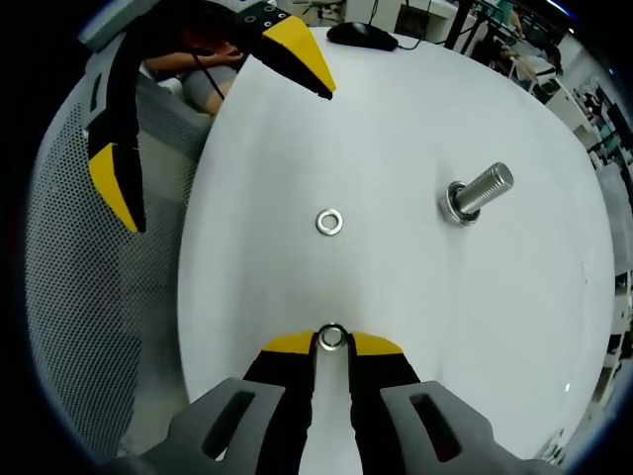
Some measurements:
<question>Is the spot at pixel (253, 296) at less than 8cm from the camera? (yes/no)</question>
<answer>no</answer>
<question>What distance is the spot at pixel (449, 153) from the camera at (centimeters)?</question>
<answer>approximately 16.4cm</answer>
<question>What is the depth value of the spot at pixel (417, 186) (centimeters)?</question>
<answer>approximately 15.5cm</answer>
